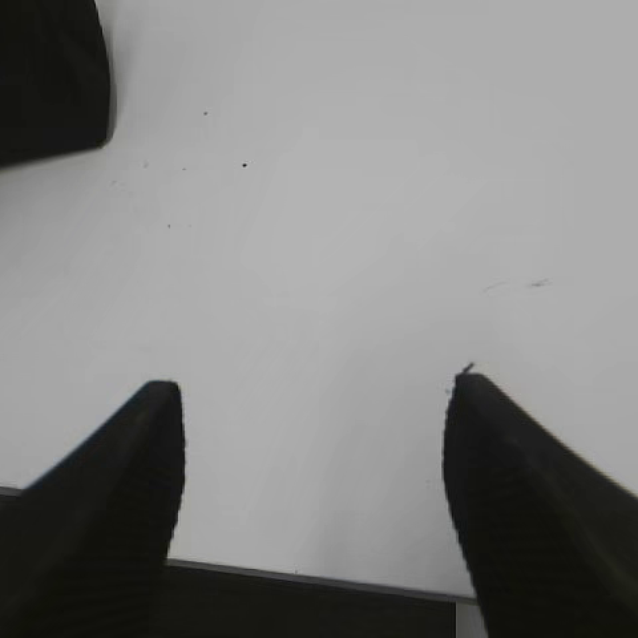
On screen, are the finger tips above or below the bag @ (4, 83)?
The finger tips appear below the bag @ (4, 83) in the picture.
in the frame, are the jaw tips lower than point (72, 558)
No.
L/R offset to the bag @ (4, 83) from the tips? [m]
The off-center distance of the bag @ (4, 83) from the gripper centerline is 0.199 meters left.
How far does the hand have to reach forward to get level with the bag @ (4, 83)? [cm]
Along the gripper's pointing direction, the bag @ (4, 83) lies ahead of the fingertips by 36.0 centimeters.
